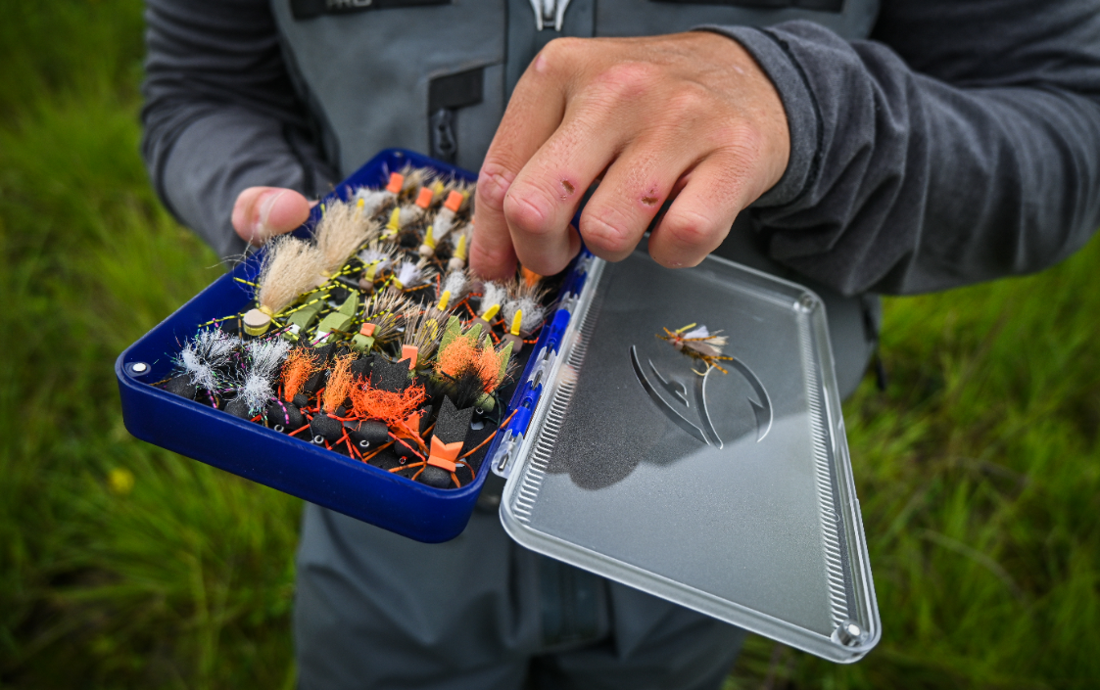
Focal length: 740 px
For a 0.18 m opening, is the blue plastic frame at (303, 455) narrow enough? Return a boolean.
True
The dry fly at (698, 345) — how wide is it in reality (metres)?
0.013 m
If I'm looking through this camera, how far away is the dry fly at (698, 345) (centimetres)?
21.3 cm
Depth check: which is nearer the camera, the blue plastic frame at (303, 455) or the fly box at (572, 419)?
The blue plastic frame
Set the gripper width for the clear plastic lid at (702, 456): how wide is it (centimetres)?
8.7 cm
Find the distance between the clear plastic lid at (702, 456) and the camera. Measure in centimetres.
18.9 cm
